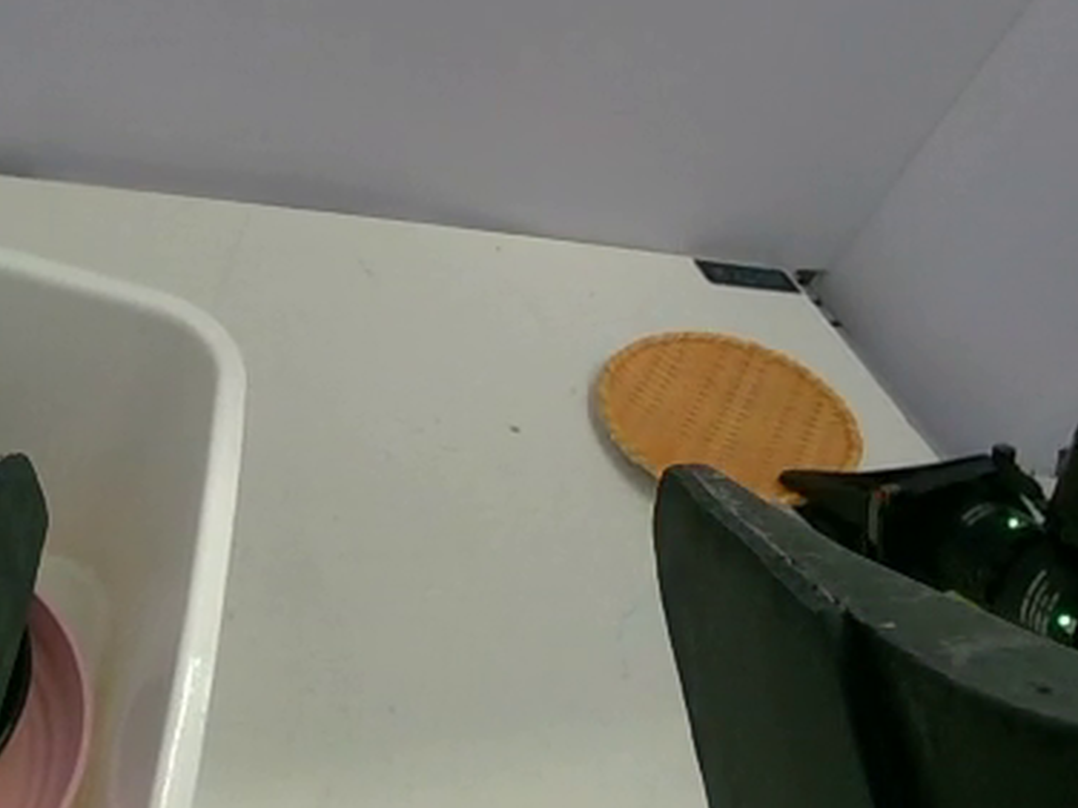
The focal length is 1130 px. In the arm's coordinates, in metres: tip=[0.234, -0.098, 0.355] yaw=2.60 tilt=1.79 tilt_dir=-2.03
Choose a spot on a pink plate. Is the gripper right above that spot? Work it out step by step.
Pink plate: at (24, 795)
Going straight down, the gripper lands: below the picture
Error right in the picture ≈ -0.024 m
Error up in the picture ≈ 0.101 m
Picture right, in the arm's axes = (cos(yaw), sin(yaw)) = (cos(2.60), sin(2.60)) = (-0.857, 0.516)
Picture up, in the arm's axes = (-sin(yaw), cos(yaw)) = (-0.516, -0.857)
Move = error right × picture right + error up × picture up = -0.024 × (-0.857, 0.516) + 0.101 × (-0.516, -0.857) = (-0.032, -0.099) m
Goal = tip + move = (0.234, -0.098) + (-0.032, -0.099) = (0.202, -0.197) m
Length of the move = √((-0.032)² + (-0.099)²) = 0.104 m
Lined up (within 0.02 m)? 0.104 ≥ 0.02, so no
